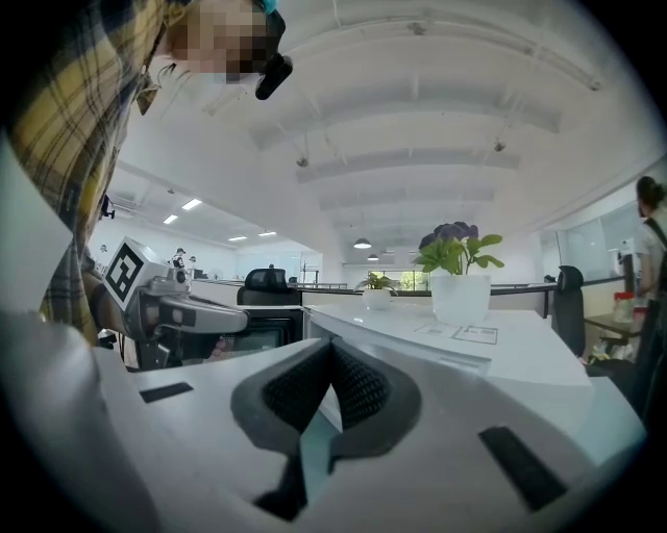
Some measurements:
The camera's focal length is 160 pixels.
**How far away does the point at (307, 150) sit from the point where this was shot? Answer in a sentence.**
From the lens, the point at (307, 150) is about 8.6 ft away.

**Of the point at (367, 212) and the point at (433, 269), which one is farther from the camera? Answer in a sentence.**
For the point at (433, 269) versus the point at (367, 212), the deeper object is the point at (367, 212).

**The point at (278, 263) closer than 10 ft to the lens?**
no

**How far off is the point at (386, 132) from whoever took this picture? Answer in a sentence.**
The point at (386, 132) appears at a camera distance of 7.4 ft.

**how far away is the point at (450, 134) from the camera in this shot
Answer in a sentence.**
In camera coordinates, the point at (450, 134) has a depth of 6.3 ft.

